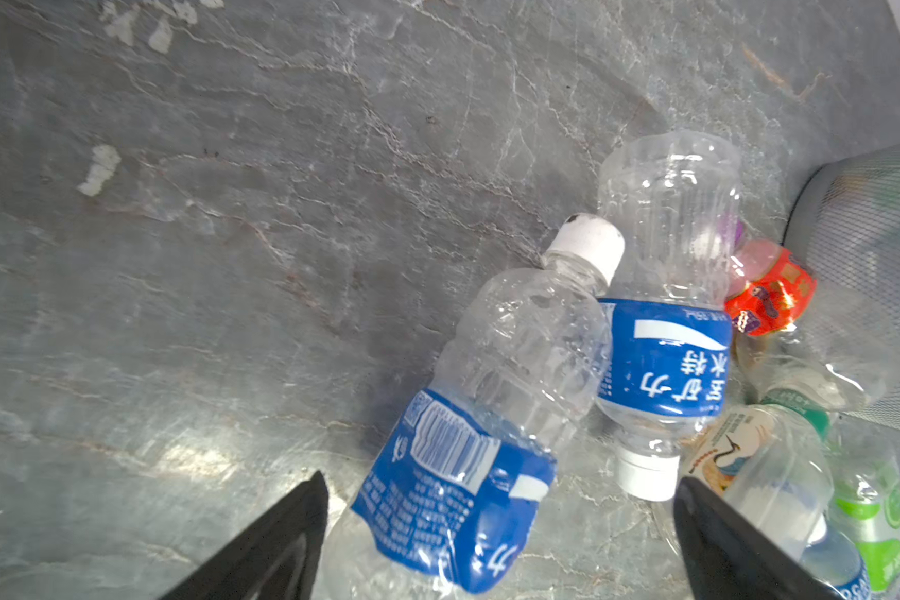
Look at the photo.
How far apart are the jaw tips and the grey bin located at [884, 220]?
32.0 centimetres.
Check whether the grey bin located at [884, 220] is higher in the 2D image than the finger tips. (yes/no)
Yes.
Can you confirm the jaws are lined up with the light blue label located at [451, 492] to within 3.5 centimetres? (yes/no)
Yes.
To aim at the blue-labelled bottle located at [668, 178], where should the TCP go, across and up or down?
Right 8.2 centimetres, up 6.5 centimetres.
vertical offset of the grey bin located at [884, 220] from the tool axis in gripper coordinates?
Up 3.0 centimetres.
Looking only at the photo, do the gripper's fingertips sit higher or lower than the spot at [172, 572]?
Higher.
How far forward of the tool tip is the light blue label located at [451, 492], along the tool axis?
1.2 centimetres.
